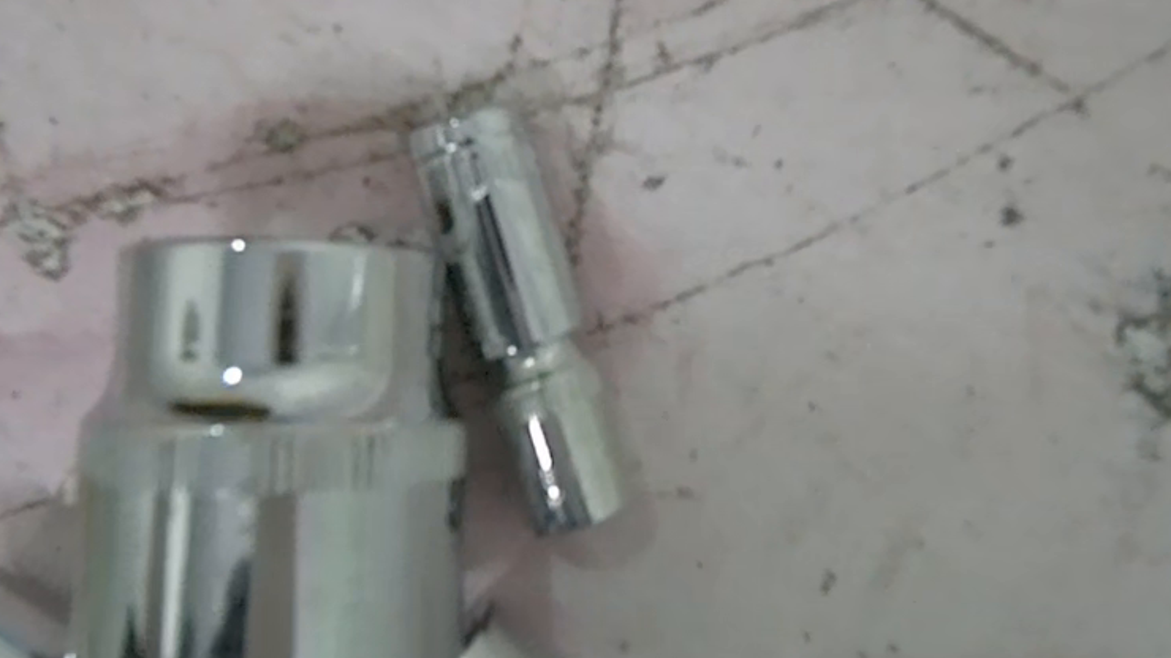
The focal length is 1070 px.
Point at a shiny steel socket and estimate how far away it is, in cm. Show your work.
Position in the image: (473, 151)
Edge pixels: (461, 114), (590, 525)
Size in the image = √((590 - 461)² + (525 - 114)²) = 431 px
Real size ≈ 3.7 cm
Distance = focal length × real size / size in the image = 1070 × 3.7 / 431 = 9.2 cm
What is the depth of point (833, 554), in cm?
10.6
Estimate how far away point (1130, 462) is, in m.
0.104
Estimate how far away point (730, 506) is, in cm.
10.6
